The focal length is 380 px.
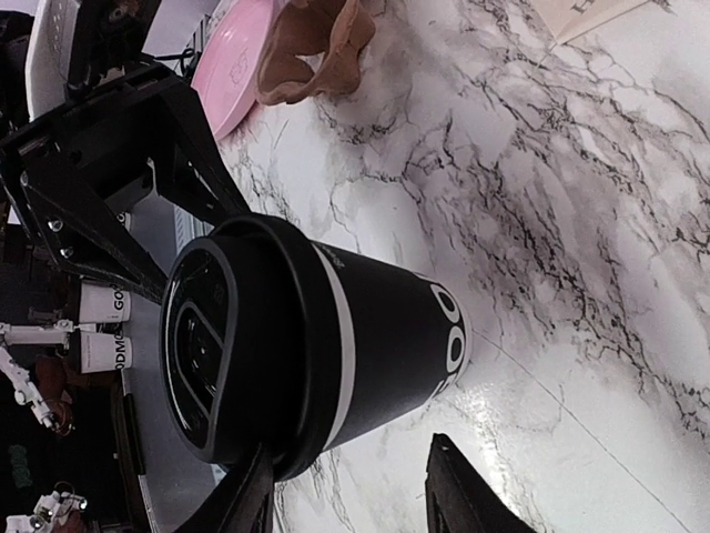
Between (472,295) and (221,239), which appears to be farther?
(472,295)

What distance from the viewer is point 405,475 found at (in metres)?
0.189

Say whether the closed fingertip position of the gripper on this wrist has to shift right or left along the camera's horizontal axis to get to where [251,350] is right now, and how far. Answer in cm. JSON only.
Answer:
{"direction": "left", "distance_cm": 2.3}

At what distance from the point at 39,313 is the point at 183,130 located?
347.6 centimetres

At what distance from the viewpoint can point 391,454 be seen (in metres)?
0.198

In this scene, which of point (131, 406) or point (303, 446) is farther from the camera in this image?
point (131, 406)

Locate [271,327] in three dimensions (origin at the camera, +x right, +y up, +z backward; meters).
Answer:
(-0.018, -0.015, -0.089)

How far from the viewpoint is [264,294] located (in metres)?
0.090

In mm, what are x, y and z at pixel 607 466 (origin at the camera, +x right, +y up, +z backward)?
(108, -84, -117)

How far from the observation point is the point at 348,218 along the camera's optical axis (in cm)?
24.3

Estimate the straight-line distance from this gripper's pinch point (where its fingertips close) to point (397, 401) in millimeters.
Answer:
34

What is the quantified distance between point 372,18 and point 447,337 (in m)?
0.233

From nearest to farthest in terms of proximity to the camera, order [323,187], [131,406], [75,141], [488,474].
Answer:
[75,141], [488,474], [323,187], [131,406]

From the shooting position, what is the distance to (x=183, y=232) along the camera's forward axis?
461 millimetres

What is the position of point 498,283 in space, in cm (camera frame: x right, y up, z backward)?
(7.0, -0.9, -16.7)

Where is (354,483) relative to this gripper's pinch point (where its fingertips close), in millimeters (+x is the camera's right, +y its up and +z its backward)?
(4, -87, -122)

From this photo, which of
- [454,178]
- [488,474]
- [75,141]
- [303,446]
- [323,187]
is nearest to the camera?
[303,446]

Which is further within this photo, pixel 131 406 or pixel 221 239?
pixel 131 406

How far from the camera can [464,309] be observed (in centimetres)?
17.8

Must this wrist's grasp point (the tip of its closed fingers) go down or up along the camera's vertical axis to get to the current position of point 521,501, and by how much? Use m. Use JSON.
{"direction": "down", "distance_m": 0.058}

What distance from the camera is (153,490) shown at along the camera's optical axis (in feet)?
1.747

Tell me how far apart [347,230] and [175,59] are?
595 mm

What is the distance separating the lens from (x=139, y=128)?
0.514ft

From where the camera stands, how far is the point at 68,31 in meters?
0.082

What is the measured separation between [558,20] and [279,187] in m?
0.234

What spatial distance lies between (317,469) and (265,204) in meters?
0.213

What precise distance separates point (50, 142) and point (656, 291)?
25.5 cm
